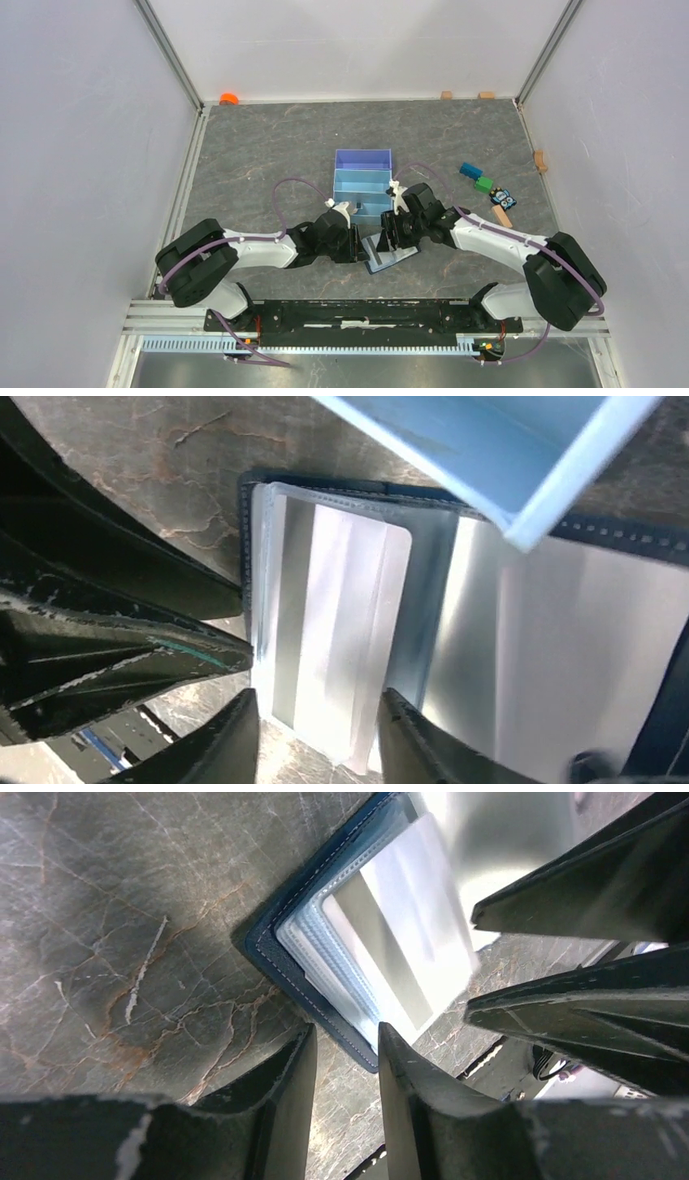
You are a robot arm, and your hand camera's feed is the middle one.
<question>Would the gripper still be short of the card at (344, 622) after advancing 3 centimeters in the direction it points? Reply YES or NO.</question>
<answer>NO.</answer>
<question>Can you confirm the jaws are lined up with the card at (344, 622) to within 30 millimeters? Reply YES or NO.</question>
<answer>YES.</answer>
